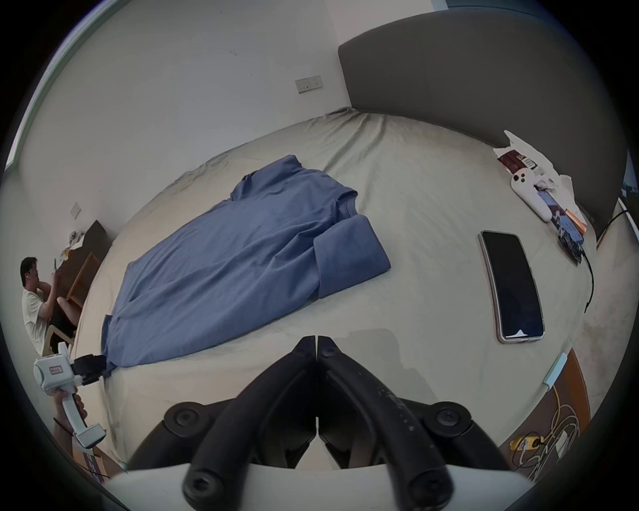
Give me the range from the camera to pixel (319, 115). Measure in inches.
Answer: Roughly 42.0 inches from the viewpoint.
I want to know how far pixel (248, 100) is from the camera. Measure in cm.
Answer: 86.2 centimetres, roughly.
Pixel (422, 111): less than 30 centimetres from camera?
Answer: No
